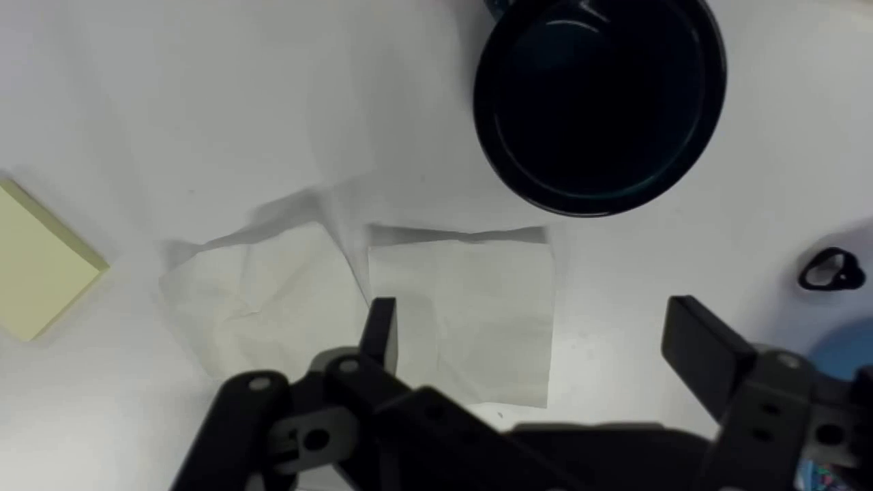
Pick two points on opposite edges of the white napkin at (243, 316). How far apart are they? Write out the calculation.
Real size ~ 13.1 cm
Edge pixels: (178, 337), (355, 282)
Apparent size = sqrt((355 - 178)**2 + (337 - 282)**2) = 185 px
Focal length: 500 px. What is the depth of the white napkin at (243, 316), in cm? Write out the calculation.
Depth = focal length * real size / apparent size = 500 * 13.1 / 185 = 35.4 cm
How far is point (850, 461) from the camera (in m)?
0.113
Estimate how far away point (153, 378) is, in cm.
35.5
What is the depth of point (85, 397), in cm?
36.0
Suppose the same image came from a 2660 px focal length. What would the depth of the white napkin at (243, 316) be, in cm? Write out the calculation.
Depth = focal length * real size / apparent size = 2660 * 13.1 / 185 = 188.4 cm
